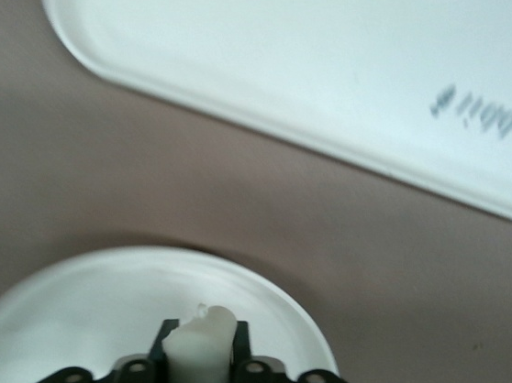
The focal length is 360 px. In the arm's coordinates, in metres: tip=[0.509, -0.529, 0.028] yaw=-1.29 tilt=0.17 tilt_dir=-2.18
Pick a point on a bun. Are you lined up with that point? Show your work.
Bun: at (201, 360)
Going straight down, the gripper lands at: (204, 355)
Gap right in the picture ≈ -0.003 m
Gap up in the picture ≈ 0.024 m
Picture right, in the arm's axes = (cos(yaw), sin(yaw)) = (cos(-1.29), sin(-1.29)) = (0.277, -0.961)
Picture up, in the arm's axes = (-sin(yaw), cos(yaw)) = (0.961, 0.277)
Move = gap right * picture right + gap up * picture up = -0.003 * (0.277, -0.961) + 0.024 * (0.961, 0.277) = (0.022, 0.010) m
Goal = tip + move = (0.509, -0.529) + (0.022, 0.010) = (0.531, -0.519) m
Length of the move = sqrt(0.022^2 + 0.010^2) = 0.024 m
Lined up (within 0.02 m)? 0.024 >= 0.02, so no
